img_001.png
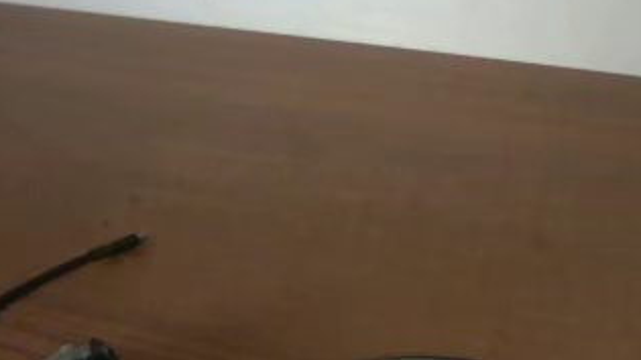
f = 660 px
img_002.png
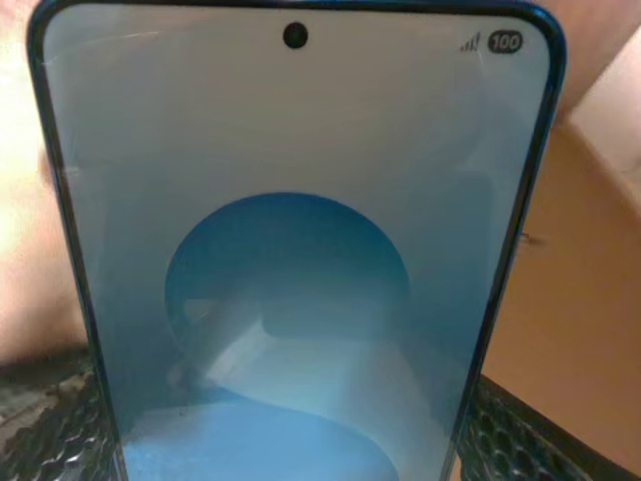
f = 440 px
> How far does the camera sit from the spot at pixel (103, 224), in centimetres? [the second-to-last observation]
The spot at pixel (103, 224) sits about 42.3 cm away.
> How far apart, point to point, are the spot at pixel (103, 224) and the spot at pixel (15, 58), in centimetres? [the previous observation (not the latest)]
Close to 29.8 cm.
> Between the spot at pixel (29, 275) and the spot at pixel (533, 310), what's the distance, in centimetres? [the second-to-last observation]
roughly 26.8 cm
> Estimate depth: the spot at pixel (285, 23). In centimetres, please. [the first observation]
The depth is 65.6 cm.
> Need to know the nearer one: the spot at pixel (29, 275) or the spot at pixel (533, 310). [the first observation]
The spot at pixel (533, 310) is nearer the lens.
